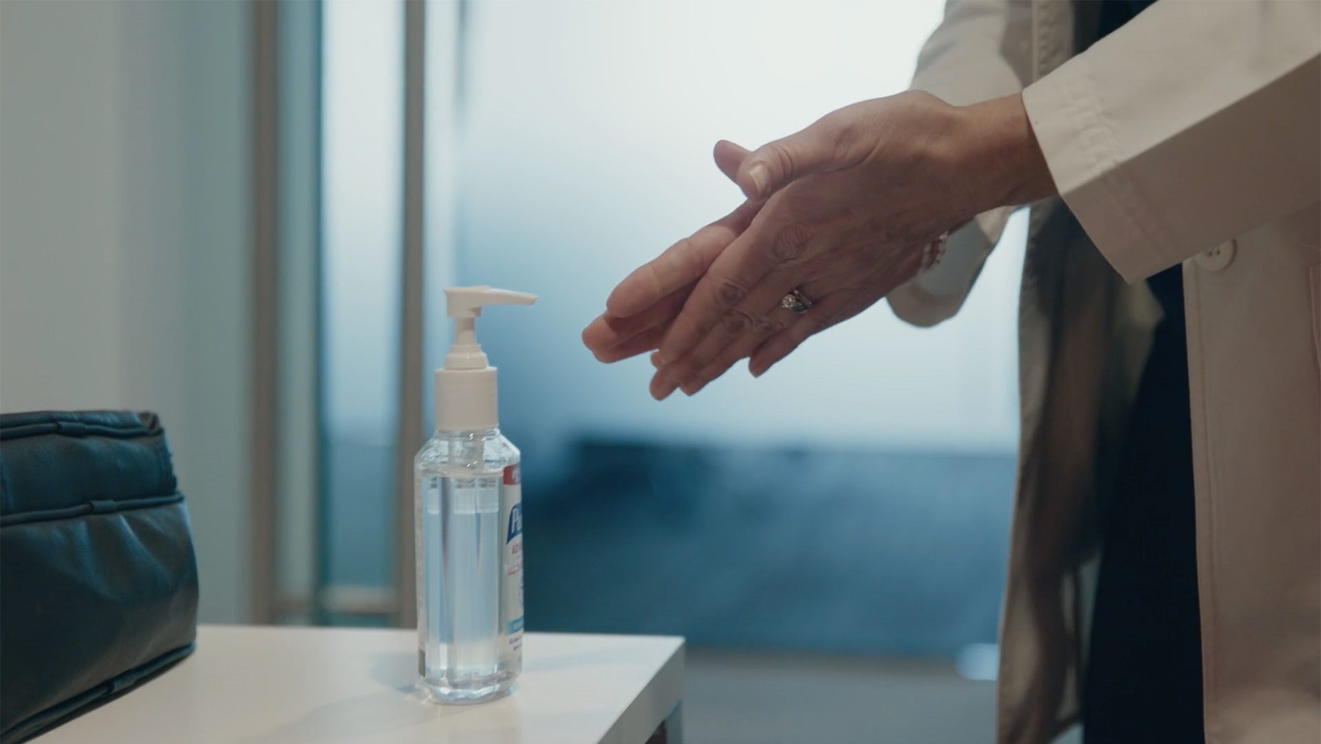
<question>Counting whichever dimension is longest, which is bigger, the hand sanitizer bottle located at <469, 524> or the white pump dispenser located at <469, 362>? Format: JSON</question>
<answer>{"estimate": "hand sanitizer bottle"}</answer>
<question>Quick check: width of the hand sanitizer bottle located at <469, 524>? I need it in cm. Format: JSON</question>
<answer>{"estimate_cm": 4.4}</answer>
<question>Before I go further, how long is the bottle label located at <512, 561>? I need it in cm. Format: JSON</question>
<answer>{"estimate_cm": 8.4}</answer>
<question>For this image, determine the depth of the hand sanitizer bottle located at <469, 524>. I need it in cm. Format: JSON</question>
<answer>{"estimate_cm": 67.2}</answer>
